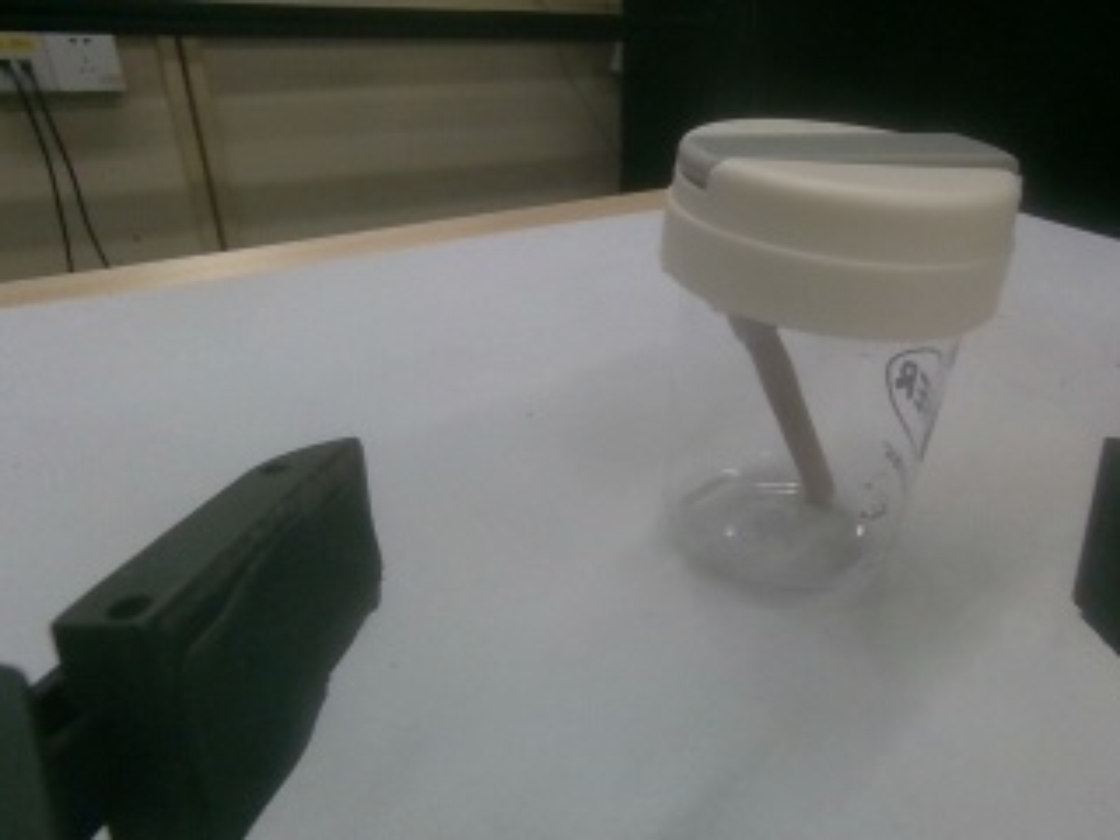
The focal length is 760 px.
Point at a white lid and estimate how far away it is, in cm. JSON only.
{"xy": [834, 222], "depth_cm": 14.8}
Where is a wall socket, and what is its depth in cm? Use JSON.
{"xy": [71, 61], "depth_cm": 111.2}
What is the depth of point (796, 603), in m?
0.214
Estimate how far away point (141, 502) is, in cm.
22.9
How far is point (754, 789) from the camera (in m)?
0.165
